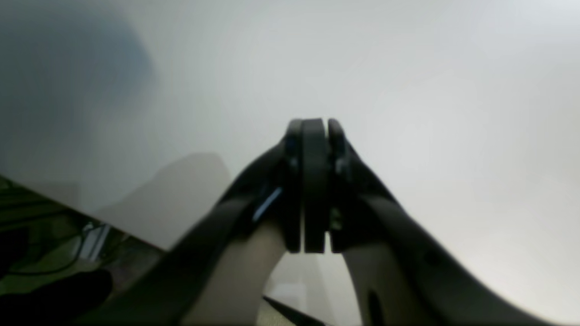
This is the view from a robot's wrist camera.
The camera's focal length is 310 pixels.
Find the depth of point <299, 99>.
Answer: 19.9 centimeters
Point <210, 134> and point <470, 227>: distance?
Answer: 18.1 centimeters
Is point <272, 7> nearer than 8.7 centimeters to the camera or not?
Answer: nope
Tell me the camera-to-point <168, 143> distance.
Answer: 19.6 centimeters
